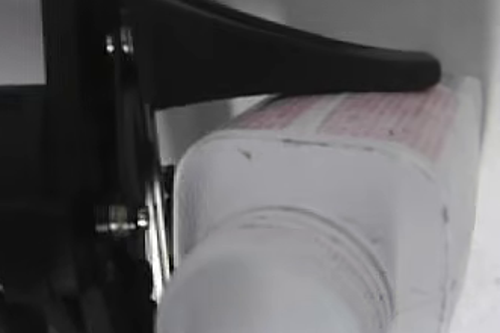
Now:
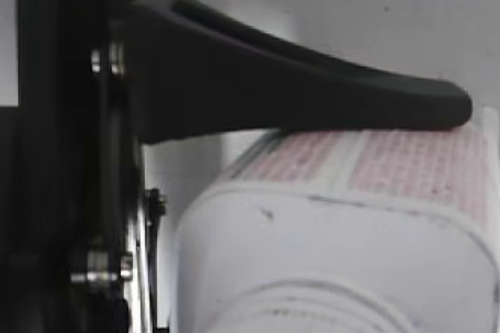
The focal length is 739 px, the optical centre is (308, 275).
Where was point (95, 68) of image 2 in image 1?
[109, 49]
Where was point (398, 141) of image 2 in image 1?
[371, 99]
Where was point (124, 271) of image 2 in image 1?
[141, 221]
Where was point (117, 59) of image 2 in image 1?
[126, 40]
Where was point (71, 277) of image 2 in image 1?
[96, 228]
